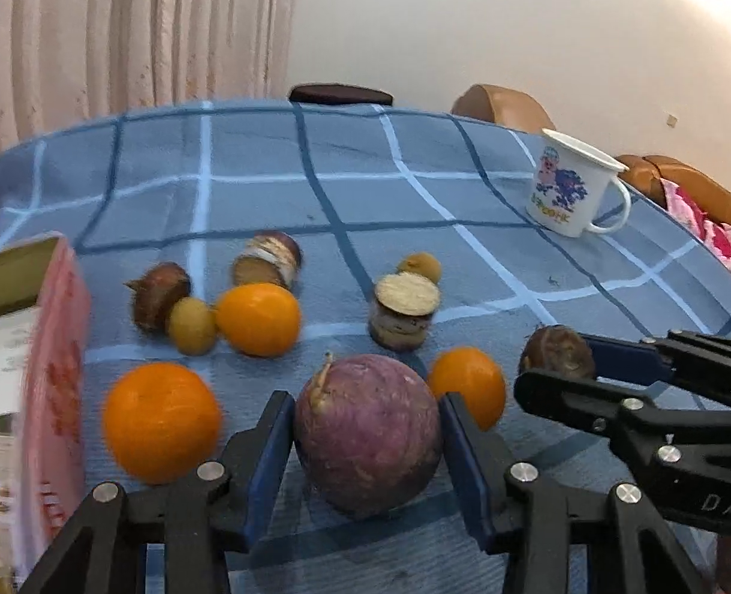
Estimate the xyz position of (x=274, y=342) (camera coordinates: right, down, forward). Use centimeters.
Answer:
(-4.1, 2.1, 16.4)

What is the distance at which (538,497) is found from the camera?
0.215 feet

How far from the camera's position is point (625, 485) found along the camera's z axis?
63 millimetres

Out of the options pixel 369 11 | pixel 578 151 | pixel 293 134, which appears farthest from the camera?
pixel 369 11

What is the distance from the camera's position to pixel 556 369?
0.425ft

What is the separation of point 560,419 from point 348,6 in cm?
269.1

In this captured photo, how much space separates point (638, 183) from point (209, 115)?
252.3 centimetres

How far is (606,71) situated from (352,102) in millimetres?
1913

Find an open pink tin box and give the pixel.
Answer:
(48,372)

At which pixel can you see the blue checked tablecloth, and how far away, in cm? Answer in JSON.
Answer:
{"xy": [299, 179], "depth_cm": 34.2}

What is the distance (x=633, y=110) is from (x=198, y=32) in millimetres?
2929

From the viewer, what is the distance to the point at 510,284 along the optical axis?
25.1 centimetres

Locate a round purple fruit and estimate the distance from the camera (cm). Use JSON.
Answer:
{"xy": [367, 435], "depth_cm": 9.1}

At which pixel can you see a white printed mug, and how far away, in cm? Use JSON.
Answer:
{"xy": [574, 185], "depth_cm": 31.5}

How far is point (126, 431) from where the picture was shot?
0.325ft

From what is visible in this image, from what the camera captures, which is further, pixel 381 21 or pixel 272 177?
pixel 381 21

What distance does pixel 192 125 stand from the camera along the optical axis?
337 mm

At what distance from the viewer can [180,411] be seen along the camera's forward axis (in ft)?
0.359

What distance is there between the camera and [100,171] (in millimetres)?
294

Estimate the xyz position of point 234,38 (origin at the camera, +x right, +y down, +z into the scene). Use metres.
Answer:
(-0.719, -1.439, 1.580)

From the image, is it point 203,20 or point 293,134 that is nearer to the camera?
point 293,134
